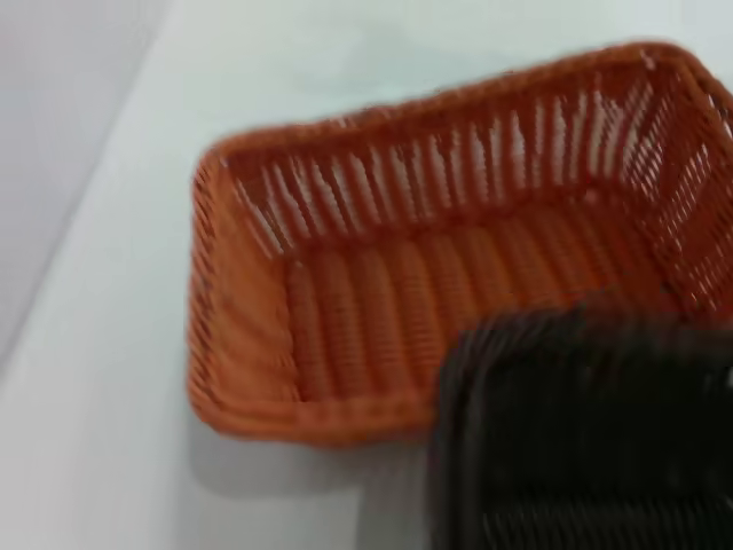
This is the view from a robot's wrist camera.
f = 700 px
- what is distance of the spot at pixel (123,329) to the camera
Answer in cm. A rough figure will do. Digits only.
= 58
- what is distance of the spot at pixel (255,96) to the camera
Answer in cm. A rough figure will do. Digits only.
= 74
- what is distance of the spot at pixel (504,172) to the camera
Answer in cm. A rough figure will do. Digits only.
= 56
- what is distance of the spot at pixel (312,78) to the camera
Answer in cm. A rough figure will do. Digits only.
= 75
